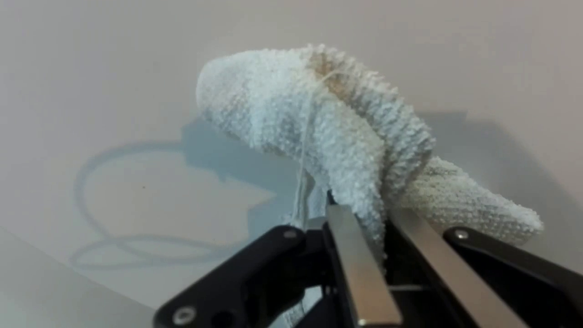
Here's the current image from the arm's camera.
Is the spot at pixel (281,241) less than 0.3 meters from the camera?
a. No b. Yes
b

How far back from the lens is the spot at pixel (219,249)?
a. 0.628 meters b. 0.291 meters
b

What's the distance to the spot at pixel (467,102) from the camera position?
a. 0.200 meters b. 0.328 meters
a

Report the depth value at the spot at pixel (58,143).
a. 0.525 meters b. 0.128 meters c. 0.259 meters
c

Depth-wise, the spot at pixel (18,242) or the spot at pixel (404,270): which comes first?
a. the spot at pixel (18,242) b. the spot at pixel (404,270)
b

